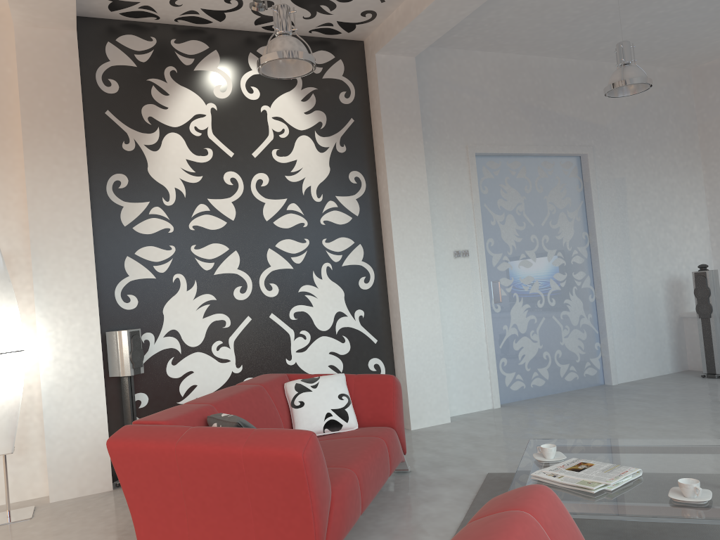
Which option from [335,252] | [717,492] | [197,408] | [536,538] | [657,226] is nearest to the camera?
[536,538]

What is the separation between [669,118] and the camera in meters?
7.23

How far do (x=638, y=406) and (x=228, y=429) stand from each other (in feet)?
13.7

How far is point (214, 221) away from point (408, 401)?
224cm

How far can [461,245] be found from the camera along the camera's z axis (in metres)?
5.95

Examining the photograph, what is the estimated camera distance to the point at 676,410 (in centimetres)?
518

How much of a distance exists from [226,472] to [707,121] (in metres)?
7.09

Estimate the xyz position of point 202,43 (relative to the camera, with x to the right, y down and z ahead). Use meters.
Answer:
(-1.29, -1.84, 5.08)

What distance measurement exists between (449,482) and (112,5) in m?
4.11

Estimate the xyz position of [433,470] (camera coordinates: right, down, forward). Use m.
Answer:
(0.49, 1.34, 4.15)

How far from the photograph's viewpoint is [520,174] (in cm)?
641

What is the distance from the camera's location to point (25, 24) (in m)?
4.35

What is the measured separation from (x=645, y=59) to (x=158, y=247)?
5.61 metres

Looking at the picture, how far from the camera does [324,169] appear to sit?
5434mm

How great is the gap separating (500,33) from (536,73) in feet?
2.86

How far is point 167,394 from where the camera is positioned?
15.7ft

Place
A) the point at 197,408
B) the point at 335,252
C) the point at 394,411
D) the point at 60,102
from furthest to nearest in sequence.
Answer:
1. the point at 335,252
2. the point at 60,102
3. the point at 394,411
4. the point at 197,408

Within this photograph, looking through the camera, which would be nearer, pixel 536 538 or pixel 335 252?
pixel 536 538

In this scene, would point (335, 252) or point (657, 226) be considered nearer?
point (335, 252)

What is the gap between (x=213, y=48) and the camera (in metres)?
5.11

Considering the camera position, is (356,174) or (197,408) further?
(356,174)

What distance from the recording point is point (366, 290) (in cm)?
552

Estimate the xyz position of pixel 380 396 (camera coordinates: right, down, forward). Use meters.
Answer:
(0.13, 0.80, 3.94)
